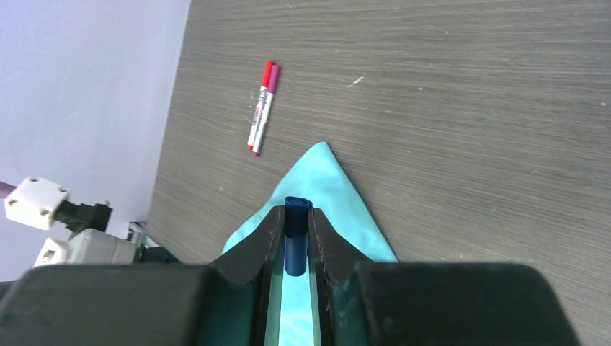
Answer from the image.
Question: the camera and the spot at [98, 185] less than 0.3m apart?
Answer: No.

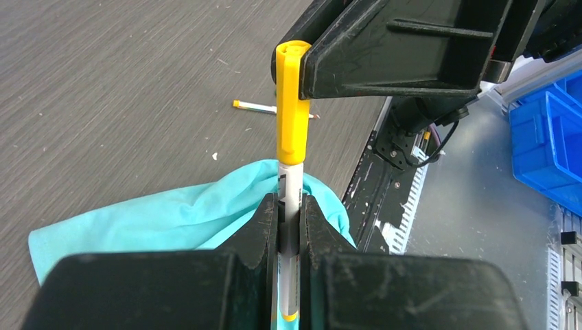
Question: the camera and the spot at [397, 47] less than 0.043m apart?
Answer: No.

